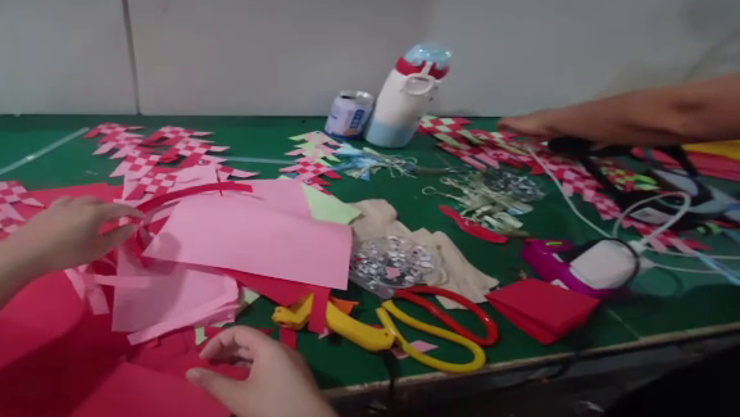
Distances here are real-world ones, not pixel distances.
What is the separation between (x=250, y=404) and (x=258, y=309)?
134 millimetres

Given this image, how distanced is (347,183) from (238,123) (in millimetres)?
247

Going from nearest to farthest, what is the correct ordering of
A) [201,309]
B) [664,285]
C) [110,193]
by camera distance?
[201,309] → [110,193] → [664,285]

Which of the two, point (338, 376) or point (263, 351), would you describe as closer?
point (263, 351)

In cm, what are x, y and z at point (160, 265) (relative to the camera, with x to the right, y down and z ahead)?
(-21.3, 8.0, 38.4)

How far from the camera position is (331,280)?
1.351 feet

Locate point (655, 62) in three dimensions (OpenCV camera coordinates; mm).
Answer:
(504, -360, 931)

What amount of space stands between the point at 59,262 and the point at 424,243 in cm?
39.6

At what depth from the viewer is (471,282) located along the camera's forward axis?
1.630ft

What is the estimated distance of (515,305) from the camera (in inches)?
18.36

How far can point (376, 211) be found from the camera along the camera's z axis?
56.1 cm

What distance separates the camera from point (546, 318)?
447mm

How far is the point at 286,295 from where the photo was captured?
1.270ft

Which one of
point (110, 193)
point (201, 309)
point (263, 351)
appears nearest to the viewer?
point (263, 351)

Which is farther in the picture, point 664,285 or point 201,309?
point 664,285

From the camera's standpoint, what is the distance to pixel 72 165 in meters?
0.466

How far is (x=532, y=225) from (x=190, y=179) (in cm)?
46.9

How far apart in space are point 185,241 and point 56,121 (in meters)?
0.420

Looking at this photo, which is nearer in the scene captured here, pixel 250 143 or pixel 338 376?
pixel 338 376

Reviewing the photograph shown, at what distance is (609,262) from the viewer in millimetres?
509

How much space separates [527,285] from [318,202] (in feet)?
0.854

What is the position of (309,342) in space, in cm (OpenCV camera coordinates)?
(-5.5, 16.0, 37.2)

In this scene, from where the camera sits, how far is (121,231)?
1.089 feet
